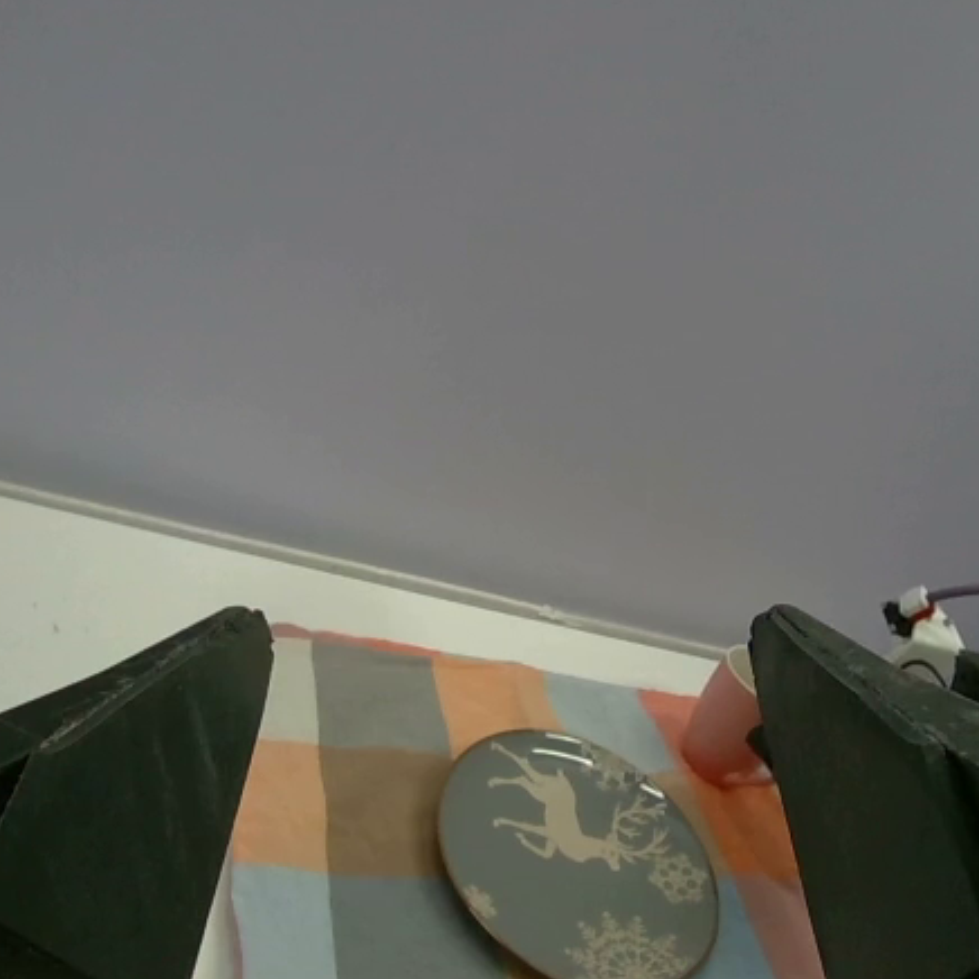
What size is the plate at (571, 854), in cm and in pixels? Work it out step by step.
Real size ≈ 20.8 cm
Edge pixels: (466, 752), (688, 975)
Apparent size = sqrt((688 - 466)^2 + (975 - 752)^2) = 315 px
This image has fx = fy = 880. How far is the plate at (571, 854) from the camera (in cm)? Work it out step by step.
Depth = focal length * real size / apparent size = 880 * 20.8 / 315 = 58.1 cm
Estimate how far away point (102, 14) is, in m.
0.545
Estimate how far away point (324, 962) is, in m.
0.474
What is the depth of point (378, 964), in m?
0.487
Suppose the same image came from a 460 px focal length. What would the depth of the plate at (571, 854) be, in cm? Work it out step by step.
Depth = focal length * real size / apparent size = 460 * 20.8 / 315 = 30.4 cm
